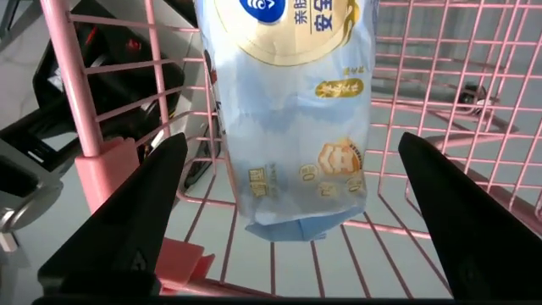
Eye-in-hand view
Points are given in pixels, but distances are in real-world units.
Report the point-to-point distance between the spot at column 50, row 76 and the spot at column 444, row 224.
87.7 centimetres
Does the spot at column 50, row 76 or the spot at column 288, row 27 sit farther from the camera?
the spot at column 50, row 76
Figure out whether the spot at column 36, row 54 or the spot at column 329, row 23 is nearer the camera.
the spot at column 329, row 23
what's the real distance the spot at column 288, row 27 to the spot at column 329, row 23
1.6 centimetres
From where this photo was taken, how far away is the spot at column 237, row 137?
12.2 centimetres
